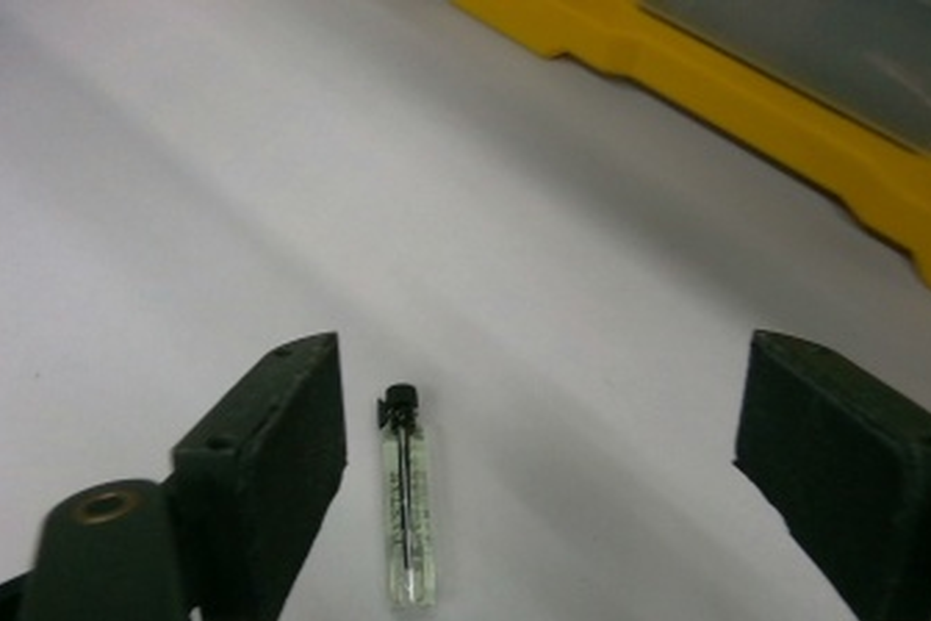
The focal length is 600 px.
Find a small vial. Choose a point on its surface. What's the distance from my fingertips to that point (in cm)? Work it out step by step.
Where the fingertips would meet: at (539, 378), depth ≈ 11.2 cm
Small vial: at (405, 453), depth ≈ 14.1 cm
Forward = object depth − fingertip depth = 14.1 − 11.2 = 2.9 cm
Right of the fingertips ≈ -2.9 cm
Down from the fingertips ≈ 2.0 cm
Straight-line distance = √(forward² + right² + down²) = √(2.9² + (-2.9)² + 2.0²) = 4.6 cm
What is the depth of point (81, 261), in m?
0.17
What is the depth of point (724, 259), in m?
0.17
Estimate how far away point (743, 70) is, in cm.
17.6
